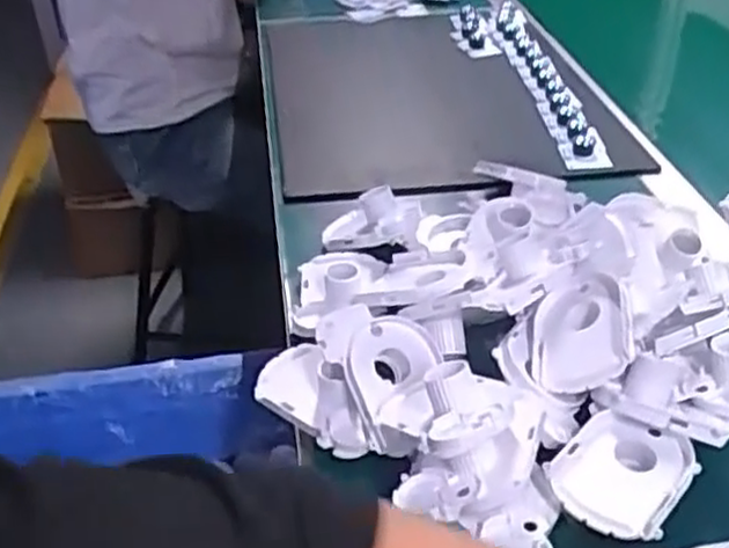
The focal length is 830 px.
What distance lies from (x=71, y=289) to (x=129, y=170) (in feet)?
1.843

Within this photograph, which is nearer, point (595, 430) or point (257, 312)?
point (595, 430)

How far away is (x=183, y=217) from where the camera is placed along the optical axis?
1.601m

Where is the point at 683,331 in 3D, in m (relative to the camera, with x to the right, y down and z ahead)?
(0.201, 0.037, 0.522)

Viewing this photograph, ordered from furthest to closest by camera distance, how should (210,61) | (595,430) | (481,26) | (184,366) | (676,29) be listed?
1. (676,29)
2. (210,61)
3. (481,26)
4. (184,366)
5. (595,430)

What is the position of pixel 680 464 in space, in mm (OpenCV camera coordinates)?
(177, 106, 459)

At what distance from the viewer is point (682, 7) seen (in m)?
1.443

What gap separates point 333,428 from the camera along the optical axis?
52.6 cm

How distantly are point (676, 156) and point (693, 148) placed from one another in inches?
1.57

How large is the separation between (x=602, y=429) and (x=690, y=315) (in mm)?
107

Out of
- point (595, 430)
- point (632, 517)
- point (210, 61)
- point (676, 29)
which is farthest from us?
point (676, 29)

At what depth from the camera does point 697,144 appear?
1.672 metres

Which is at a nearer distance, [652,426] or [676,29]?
[652,426]

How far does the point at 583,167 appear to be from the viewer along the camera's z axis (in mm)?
786

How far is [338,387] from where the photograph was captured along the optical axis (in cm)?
52.3

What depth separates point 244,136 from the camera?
1.184m

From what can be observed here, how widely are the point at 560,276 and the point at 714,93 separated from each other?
117.7cm

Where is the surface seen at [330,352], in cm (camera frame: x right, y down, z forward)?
(-2.1, 4.9, 51.4)

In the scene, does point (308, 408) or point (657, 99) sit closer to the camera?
point (308, 408)

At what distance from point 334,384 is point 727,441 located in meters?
0.232

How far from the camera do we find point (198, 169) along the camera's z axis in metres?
1.211

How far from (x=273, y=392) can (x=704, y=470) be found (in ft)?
0.875

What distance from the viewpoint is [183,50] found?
1308 millimetres
